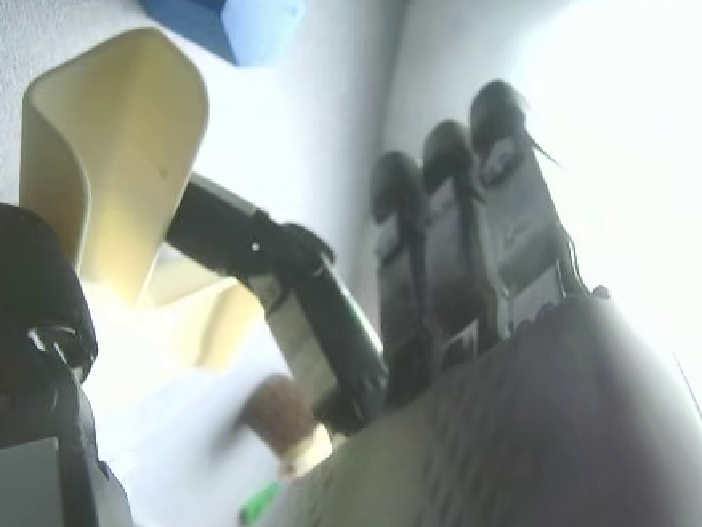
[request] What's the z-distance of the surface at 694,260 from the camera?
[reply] 25.7 cm.
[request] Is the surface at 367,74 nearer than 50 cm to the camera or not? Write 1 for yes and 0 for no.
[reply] 1
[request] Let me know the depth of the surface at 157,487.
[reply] 31.6 cm.
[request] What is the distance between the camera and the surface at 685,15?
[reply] 20.1 cm.
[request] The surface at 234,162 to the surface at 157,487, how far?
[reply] 20.5 cm.
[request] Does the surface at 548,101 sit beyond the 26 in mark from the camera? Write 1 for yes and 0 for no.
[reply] 0
